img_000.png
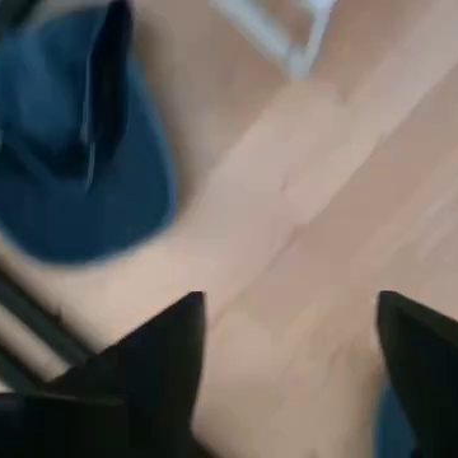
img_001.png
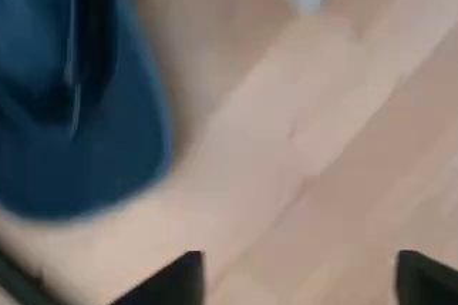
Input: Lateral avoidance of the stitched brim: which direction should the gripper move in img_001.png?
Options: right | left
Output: right
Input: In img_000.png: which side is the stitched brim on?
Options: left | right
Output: left
